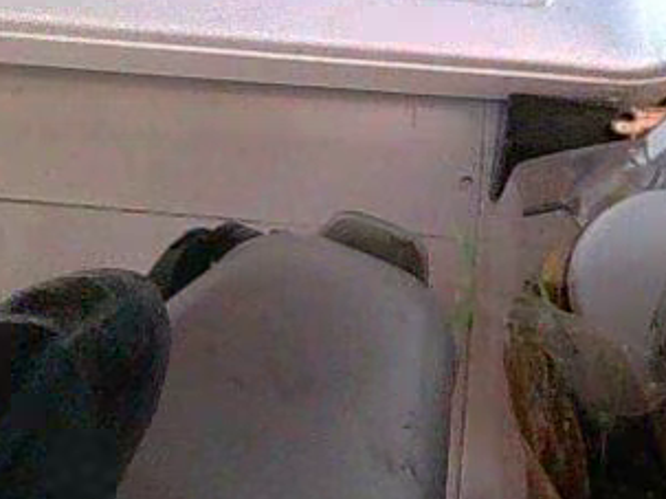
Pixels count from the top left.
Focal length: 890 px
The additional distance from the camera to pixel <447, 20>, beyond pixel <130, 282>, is 401 mm.
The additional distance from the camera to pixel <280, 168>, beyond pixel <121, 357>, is 463 mm.
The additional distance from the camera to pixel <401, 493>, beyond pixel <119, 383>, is 43 mm.
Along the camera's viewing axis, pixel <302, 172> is 552 mm out.
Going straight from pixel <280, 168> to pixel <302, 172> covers 14 mm.
